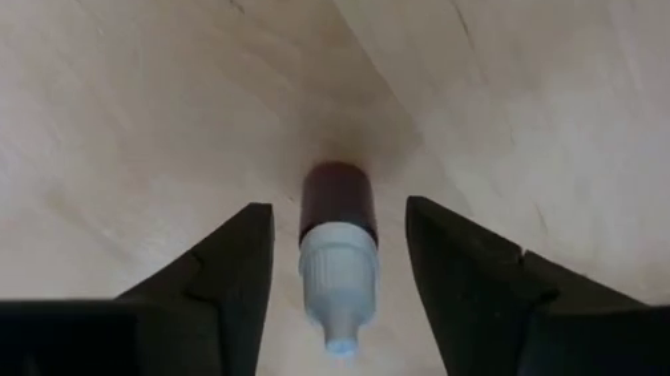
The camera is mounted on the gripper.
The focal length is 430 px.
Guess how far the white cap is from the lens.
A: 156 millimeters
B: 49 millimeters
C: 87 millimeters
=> C
